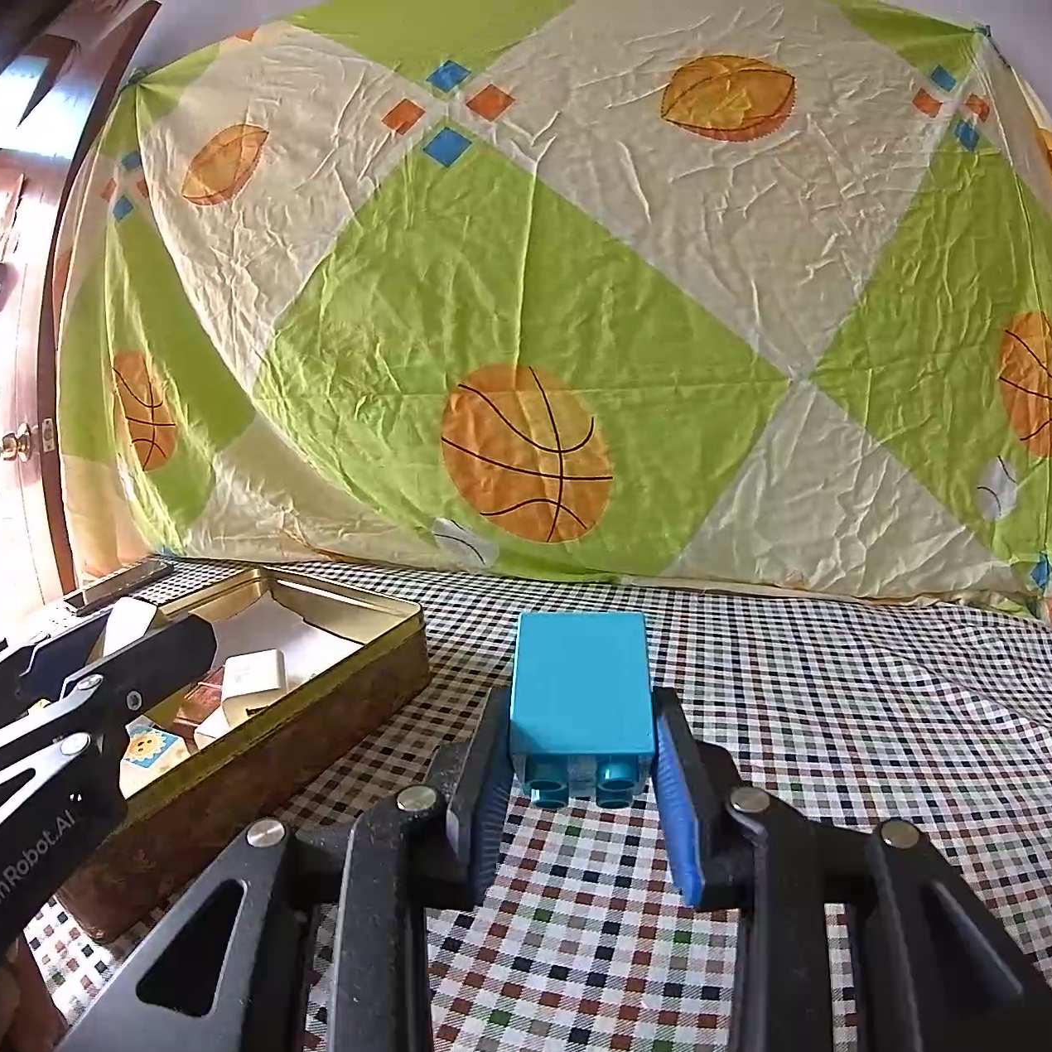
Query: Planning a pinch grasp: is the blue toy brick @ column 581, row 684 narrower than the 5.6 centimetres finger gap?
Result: yes
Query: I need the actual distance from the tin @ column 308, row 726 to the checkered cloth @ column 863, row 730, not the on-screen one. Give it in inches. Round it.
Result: 13 inches
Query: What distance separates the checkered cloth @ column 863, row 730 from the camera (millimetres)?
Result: 275 millimetres
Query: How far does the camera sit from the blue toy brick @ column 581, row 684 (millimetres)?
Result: 113 millimetres
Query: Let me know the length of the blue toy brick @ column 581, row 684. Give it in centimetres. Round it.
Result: 5 centimetres
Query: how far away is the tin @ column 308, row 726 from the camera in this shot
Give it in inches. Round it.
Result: 9 inches
